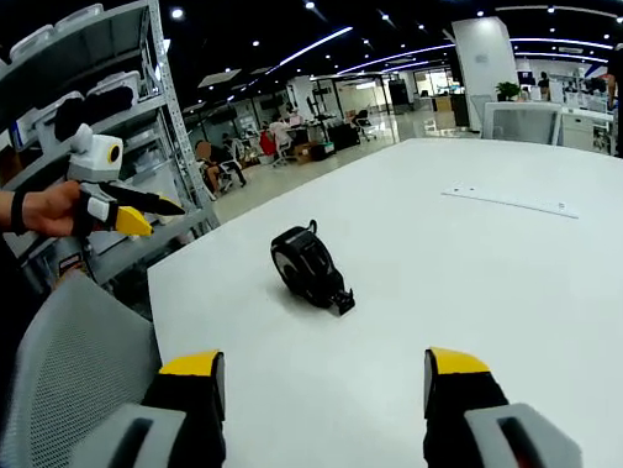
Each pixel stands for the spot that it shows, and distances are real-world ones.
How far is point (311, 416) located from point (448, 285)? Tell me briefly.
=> Roughly 20.5 cm.
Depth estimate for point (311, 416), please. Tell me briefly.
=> Somewhere near 18.0 cm.
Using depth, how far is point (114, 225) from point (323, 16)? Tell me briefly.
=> About 472.4 cm apart.
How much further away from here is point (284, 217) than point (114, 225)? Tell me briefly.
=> Something like 37.2 cm.
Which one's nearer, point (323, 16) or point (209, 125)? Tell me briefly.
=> That's point (323, 16).
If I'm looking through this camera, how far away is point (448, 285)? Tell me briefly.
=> Approximately 26.9 cm.
